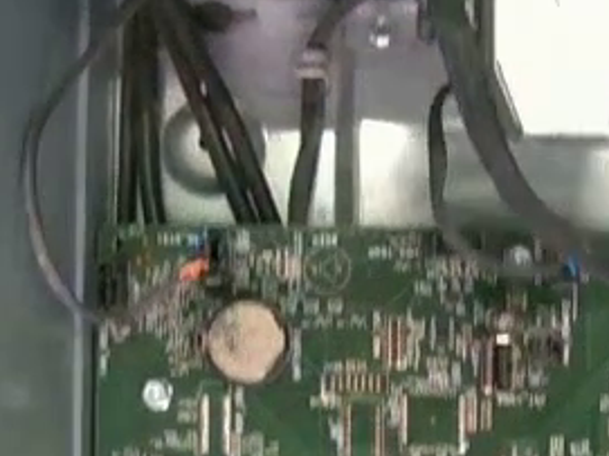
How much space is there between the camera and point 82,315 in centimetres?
21.7

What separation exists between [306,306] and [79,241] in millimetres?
60

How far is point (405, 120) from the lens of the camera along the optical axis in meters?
0.254

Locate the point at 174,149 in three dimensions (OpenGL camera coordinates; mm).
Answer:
(-36, 22, -262)

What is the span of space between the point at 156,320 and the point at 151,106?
62 mm

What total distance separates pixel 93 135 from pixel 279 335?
2.92 inches

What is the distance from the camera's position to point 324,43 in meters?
0.255

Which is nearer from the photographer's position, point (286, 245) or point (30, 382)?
point (30, 382)

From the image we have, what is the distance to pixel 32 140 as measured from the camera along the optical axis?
20.7 cm

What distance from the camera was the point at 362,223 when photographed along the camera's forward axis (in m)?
0.253

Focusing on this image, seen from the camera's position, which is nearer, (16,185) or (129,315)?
(16,185)

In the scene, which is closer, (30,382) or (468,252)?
(30,382)

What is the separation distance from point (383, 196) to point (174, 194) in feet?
0.196

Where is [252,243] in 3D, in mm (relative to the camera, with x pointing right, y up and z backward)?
(-13, -4, -241)

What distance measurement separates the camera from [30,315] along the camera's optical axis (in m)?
0.210

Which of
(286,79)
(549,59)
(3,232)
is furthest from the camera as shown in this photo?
(286,79)

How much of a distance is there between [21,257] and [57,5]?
0.063 meters

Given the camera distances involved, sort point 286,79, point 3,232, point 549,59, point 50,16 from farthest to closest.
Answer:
point 286,79 → point 50,16 → point 3,232 → point 549,59

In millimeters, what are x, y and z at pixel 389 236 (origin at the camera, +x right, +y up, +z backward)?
(23, -3, -238)

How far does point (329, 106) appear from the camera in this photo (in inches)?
10.17

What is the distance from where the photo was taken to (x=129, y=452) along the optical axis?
240 millimetres

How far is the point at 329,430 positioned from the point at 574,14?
5.04 inches

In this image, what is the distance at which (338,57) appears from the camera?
25.8 centimetres
